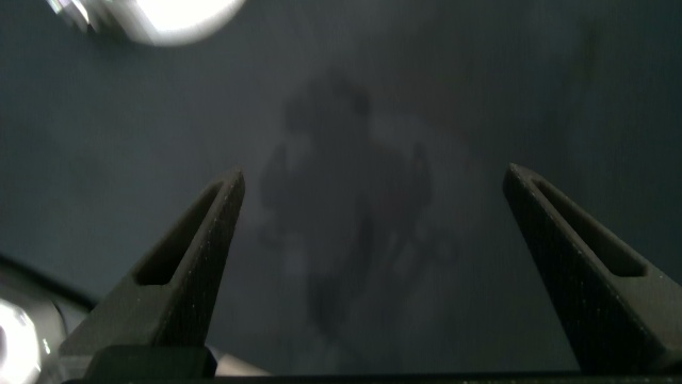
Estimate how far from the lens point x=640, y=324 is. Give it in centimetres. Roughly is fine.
7 cm
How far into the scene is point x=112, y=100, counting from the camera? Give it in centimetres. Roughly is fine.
24 cm
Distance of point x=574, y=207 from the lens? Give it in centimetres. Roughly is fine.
10 cm
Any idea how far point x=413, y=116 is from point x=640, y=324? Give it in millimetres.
199 mm
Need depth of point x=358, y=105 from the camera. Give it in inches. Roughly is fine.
10 in
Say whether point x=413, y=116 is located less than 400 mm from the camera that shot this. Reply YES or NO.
YES
